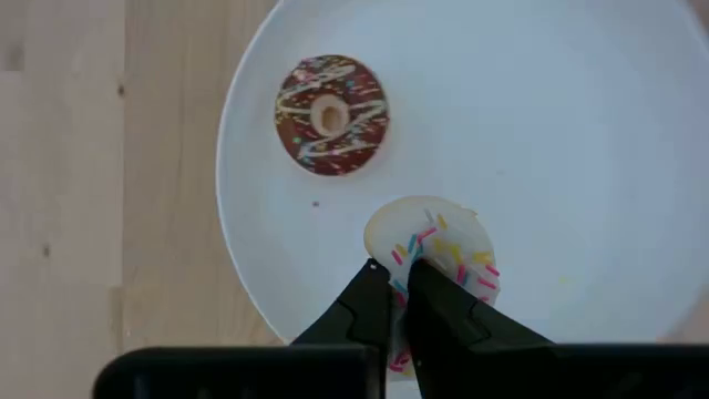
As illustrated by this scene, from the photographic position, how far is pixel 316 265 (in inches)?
5.75

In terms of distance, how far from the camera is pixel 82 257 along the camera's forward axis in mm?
166

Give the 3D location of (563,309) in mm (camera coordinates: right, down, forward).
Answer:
(84, 44, 146)

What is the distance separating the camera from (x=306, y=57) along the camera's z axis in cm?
14.1

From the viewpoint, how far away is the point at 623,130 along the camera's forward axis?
0.476 feet

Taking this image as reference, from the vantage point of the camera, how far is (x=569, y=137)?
0.149 metres

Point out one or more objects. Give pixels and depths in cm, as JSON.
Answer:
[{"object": "small brown donut", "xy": [330, 114], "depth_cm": 13.9}, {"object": "small white sprinkled donut", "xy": [444, 249], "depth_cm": 10.2}]

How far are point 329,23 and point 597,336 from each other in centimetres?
16.3

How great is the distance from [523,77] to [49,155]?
0.212 m

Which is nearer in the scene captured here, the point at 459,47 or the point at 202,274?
the point at 459,47

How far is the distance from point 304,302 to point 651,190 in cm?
14.6

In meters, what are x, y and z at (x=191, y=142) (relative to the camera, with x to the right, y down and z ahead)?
(-0.074, -0.027, 0.160)

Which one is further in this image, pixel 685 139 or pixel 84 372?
pixel 84 372

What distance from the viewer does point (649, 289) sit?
5.46 inches

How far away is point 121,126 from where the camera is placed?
0.160 meters

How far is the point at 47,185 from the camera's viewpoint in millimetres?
163

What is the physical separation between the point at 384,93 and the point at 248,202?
2.76 inches

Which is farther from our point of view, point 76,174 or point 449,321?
point 76,174
